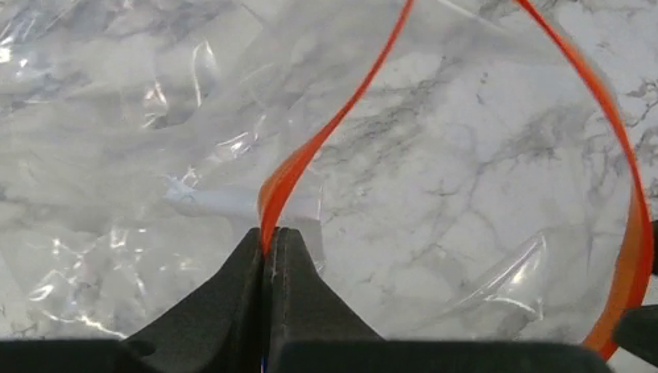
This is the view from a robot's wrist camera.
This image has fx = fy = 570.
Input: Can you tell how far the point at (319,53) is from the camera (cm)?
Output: 42.6 cm
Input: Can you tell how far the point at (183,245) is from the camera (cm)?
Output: 36.0 cm
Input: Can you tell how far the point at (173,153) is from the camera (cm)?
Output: 37.3 cm
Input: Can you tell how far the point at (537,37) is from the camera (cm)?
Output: 49.5 cm
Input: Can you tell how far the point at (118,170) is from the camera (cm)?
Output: 35.9 cm
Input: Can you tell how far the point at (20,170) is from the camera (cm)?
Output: 34.1 cm
